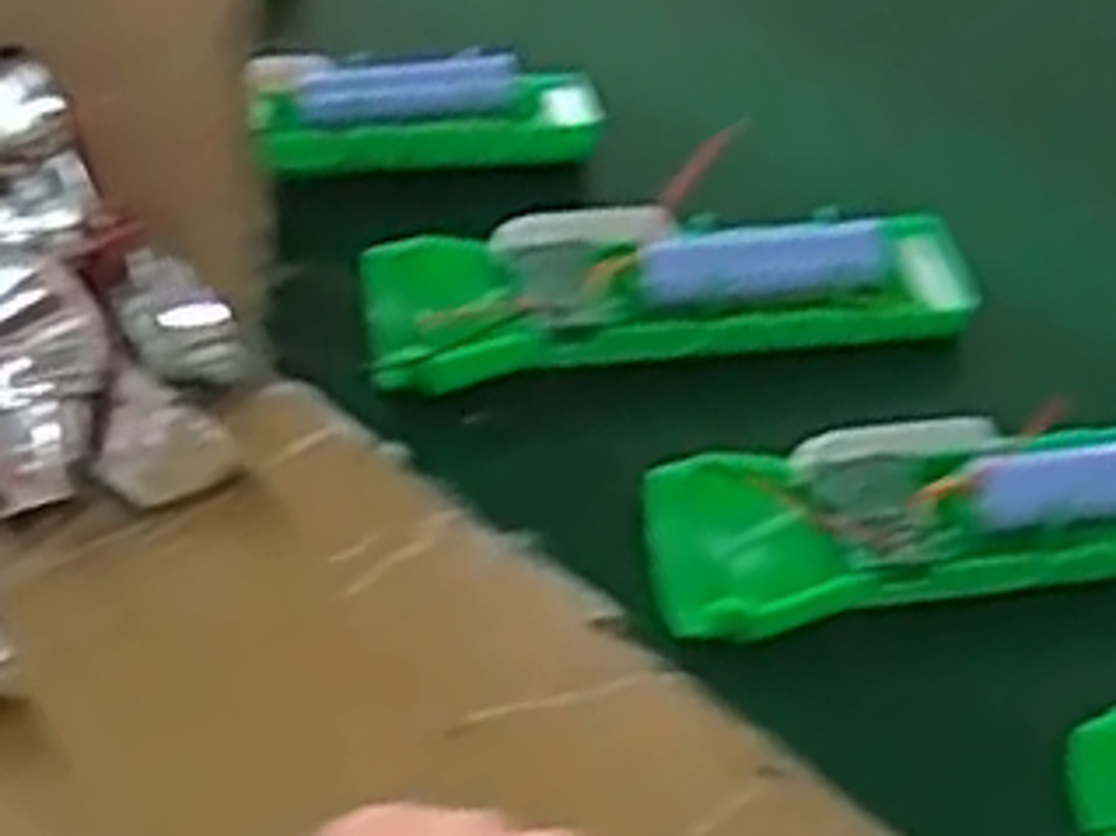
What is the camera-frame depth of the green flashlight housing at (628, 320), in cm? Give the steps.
Edge pixels: (363, 324), (963, 258)
Real size across the line of sight: about 17.1 cm
Apparent size = sqrt((963 - 363)^2 + (324 - 258)^2) = 604 px
Focal length: about 1960 px
Depth = focal length * real size / apparent size = 1960 * 17.1 / 604 = 55.5 cm
